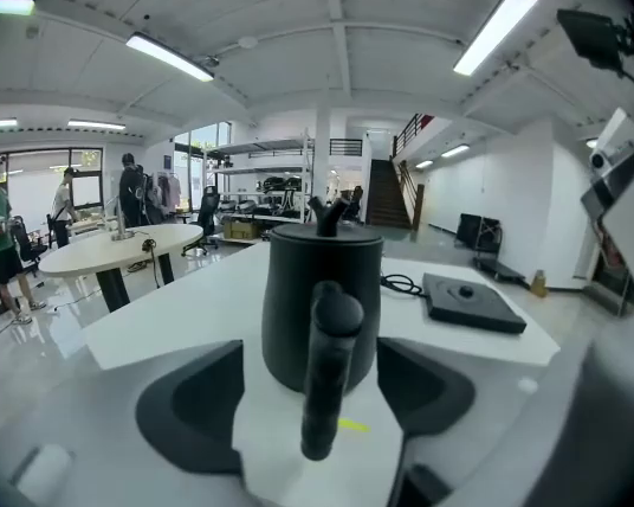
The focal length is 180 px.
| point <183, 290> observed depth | 0.32 m |
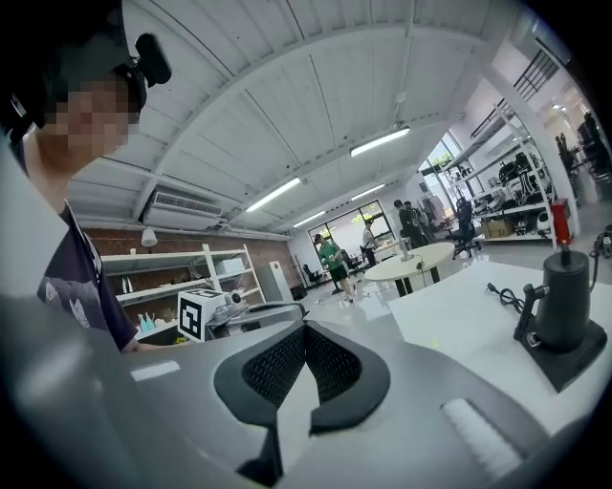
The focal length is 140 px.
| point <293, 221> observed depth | 4.77 m |
